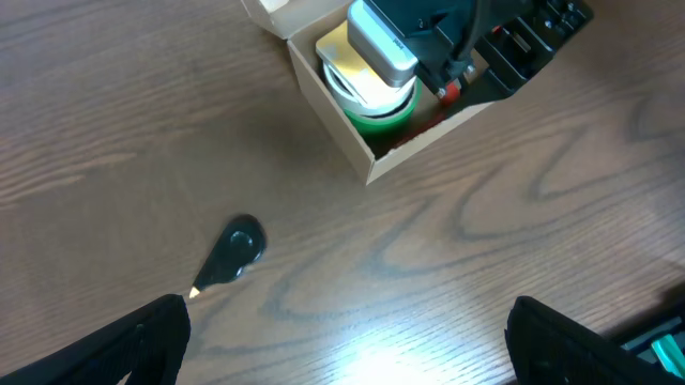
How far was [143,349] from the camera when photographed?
0.076 meters

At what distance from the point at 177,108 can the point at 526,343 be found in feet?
1.360

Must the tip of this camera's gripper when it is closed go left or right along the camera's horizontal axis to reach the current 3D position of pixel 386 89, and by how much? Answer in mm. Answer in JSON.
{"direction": "right", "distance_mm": 38}

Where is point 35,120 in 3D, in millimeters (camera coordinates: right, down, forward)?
(-356, -84, 396)

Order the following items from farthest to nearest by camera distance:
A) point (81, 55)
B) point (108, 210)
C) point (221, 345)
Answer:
1. point (81, 55)
2. point (108, 210)
3. point (221, 345)

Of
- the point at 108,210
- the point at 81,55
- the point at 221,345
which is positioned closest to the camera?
the point at 221,345

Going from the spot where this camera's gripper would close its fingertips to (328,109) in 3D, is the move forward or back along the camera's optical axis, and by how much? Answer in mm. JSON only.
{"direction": "forward", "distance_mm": 221}

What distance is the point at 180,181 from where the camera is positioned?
381 millimetres

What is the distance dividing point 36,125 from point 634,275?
0.677 metres

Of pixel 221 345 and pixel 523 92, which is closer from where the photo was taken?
pixel 221 345

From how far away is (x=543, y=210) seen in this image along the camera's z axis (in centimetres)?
37.2

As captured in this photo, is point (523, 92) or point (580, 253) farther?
point (523, 92)

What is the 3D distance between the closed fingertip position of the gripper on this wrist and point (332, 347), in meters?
0.281

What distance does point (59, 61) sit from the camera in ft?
1.346

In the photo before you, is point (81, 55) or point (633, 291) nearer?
point (633, 291)

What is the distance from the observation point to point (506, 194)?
0.376 metres

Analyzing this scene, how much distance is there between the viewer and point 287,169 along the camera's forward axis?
38.3cm

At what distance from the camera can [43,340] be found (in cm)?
35.2

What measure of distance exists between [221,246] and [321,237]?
4.06 inches

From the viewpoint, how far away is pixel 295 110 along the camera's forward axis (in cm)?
39.6

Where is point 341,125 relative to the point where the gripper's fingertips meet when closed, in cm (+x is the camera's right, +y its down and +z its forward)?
(-0.2, -9.3, 20.9)

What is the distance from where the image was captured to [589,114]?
39.2cm

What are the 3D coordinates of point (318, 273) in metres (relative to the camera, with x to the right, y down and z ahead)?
(-0.027, 0.083, 0.362)

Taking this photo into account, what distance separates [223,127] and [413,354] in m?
0.317

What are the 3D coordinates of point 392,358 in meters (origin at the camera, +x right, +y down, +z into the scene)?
(0.047, 0.165, 0.346)

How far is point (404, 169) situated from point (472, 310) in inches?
6.40

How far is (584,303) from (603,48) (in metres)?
0.296
